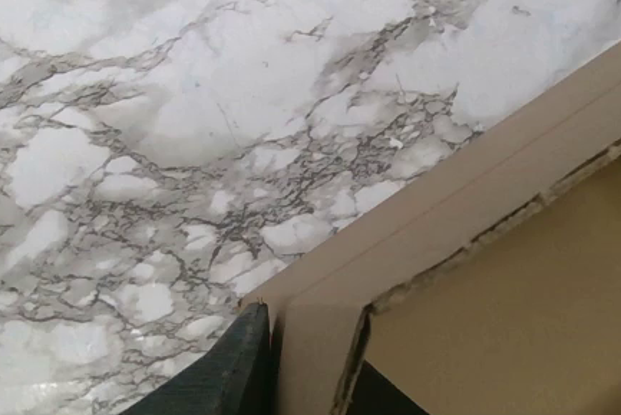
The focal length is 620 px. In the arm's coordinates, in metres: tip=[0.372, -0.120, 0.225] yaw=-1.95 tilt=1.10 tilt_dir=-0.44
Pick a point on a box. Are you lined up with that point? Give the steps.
Box: pixel (574, 280)
Going straight down, the gripper lands at: (261, 354)
Error right in the image ≈ 0.177 m
Error up in the image ≈ 0.039 m
Image right, in the arm's axes = (cos(yaw), sin(yaw)) = (cos(-1.95), sin(-1.95)) = (-0.370, -0.929)
Image up, in the arm's axes = (-sin(yaw), cos(yaw)) = (0.929, -0.370)
Move = error right × image right + error up × image up = 0.177 × (-0.370, -0.929) + 0.039 × (0.929, -0.370) = (-0.029, -0.179) m
Target = tip + move = (0.372, -0.120) + (-0.029, -0.179) = (0.343, -0.299) m
Length of the move = √((-0.029)² + (-0.179)²) = 0.181 m
Lined up (within 0.02 m)? 0.181 ≥ 0.02, so no
